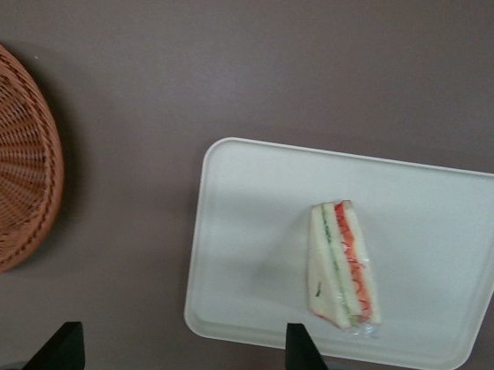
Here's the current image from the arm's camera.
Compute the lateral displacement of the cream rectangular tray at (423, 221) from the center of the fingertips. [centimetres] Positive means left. -27.0
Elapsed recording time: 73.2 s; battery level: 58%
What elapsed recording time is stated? The stated elapsed recording time is 73.2 seconds.
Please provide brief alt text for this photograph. Wrapped sandwich wedge on a white tray beside a basket
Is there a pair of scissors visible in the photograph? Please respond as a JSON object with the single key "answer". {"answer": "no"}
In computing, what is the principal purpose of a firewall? Filtering network traffic to block unauthorised access
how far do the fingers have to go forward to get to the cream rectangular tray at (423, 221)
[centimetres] 25.5
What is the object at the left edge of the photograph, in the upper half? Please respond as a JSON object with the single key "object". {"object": "brown wicker basket"}
